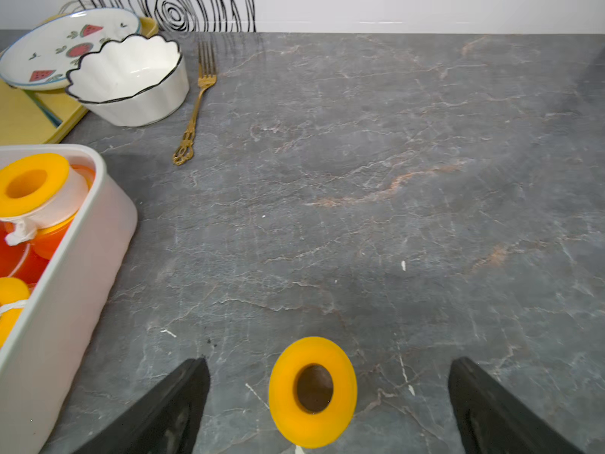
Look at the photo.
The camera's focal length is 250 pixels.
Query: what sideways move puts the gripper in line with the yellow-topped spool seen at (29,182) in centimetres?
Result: left: 23.7 cm
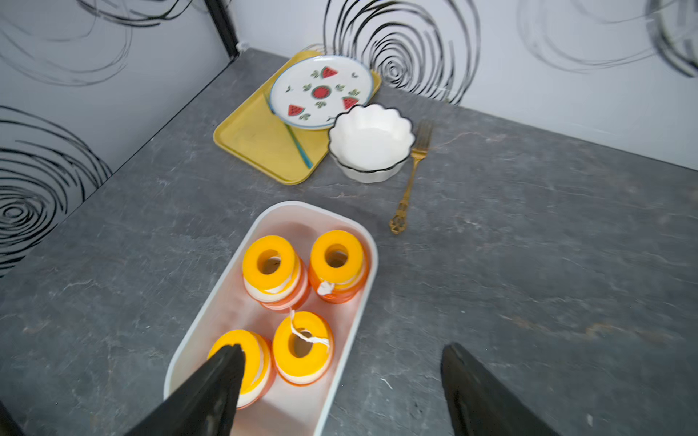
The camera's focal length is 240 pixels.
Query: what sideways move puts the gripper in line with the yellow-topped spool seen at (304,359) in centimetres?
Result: left: 4.0 cm
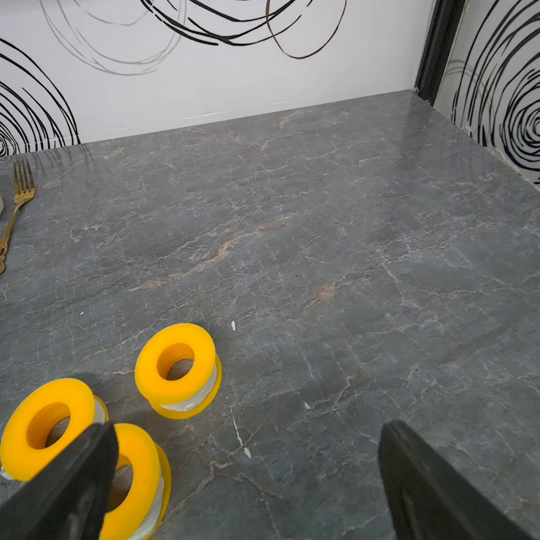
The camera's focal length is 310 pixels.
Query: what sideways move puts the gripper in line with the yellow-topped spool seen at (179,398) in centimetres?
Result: left: 4.4 cm
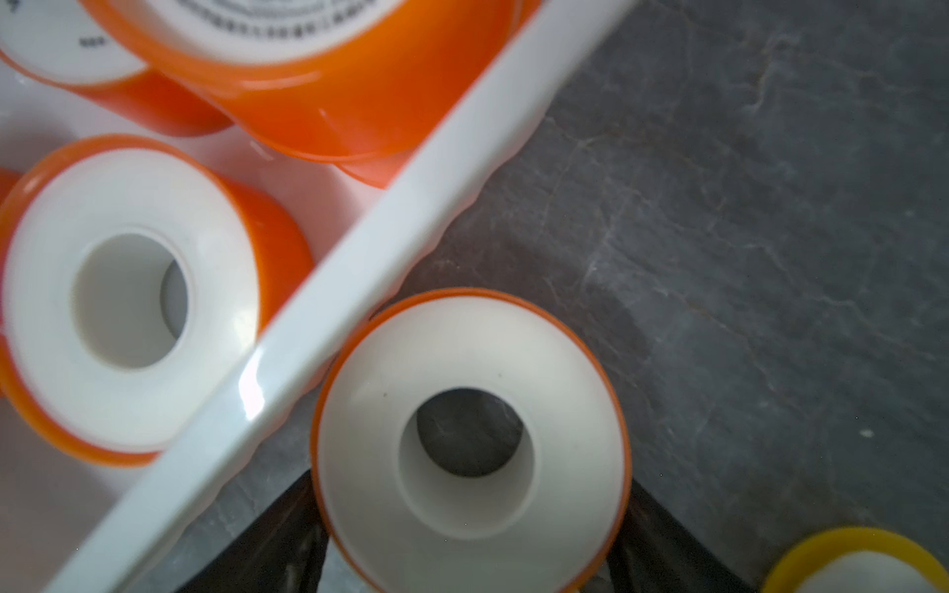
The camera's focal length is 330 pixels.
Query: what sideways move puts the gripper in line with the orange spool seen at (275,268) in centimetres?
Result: left: 4.6 cm
